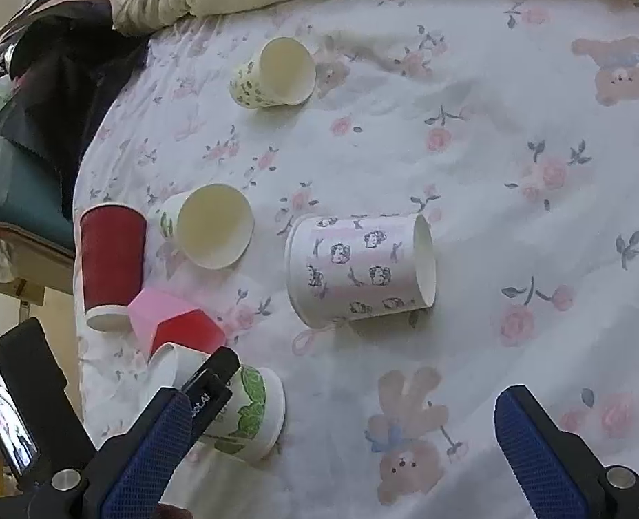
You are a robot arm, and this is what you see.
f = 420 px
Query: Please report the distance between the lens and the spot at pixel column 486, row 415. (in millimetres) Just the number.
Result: 197
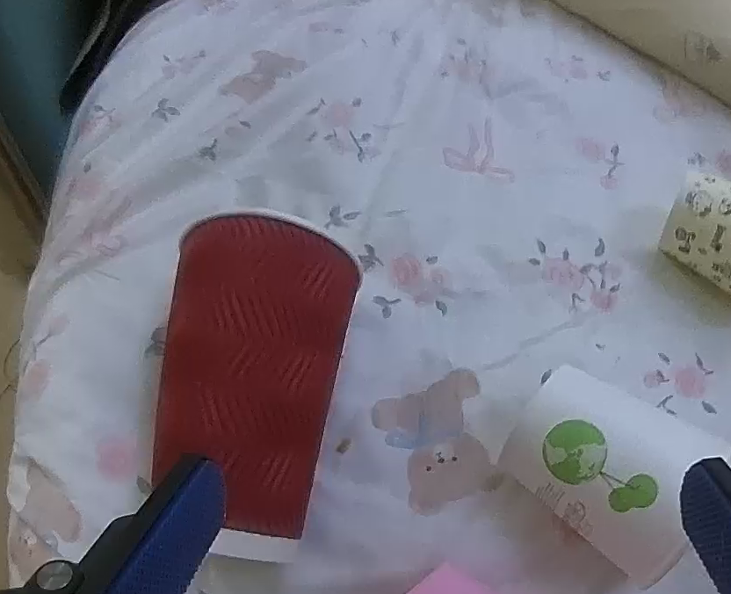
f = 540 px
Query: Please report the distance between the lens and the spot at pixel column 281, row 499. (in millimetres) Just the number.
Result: 188
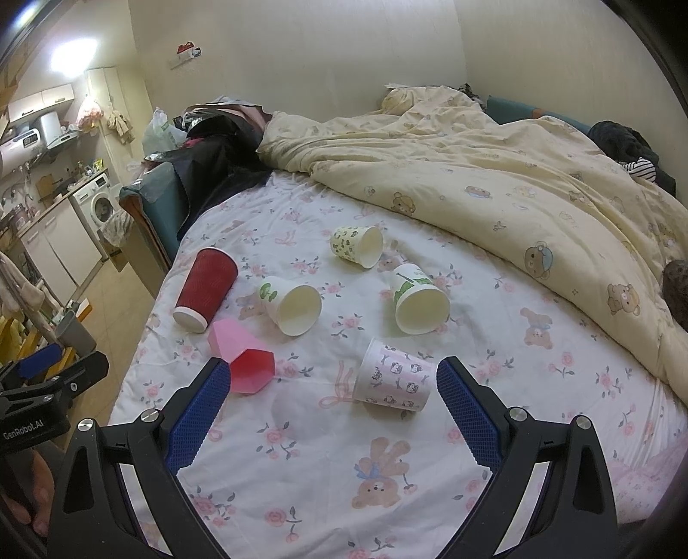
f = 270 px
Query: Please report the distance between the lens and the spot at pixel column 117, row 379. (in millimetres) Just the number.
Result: 884
